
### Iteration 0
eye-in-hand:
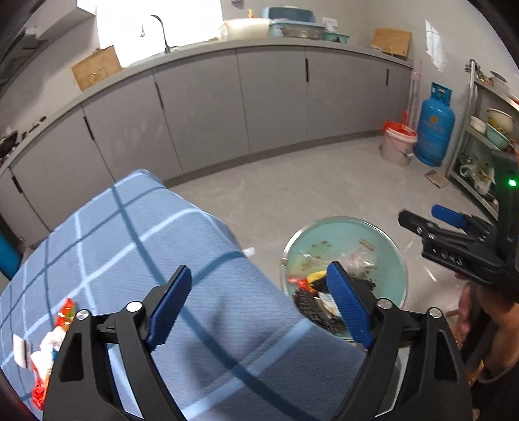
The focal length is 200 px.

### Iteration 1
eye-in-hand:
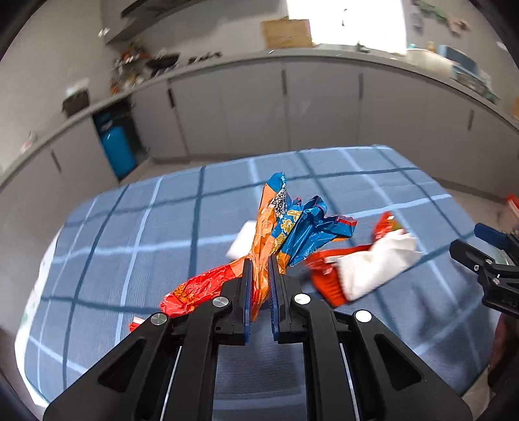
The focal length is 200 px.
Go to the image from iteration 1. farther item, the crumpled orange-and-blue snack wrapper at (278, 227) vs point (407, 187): point (407, 187)
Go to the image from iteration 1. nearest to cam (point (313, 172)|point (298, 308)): point (298, 308)
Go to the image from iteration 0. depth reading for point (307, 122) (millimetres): 1180
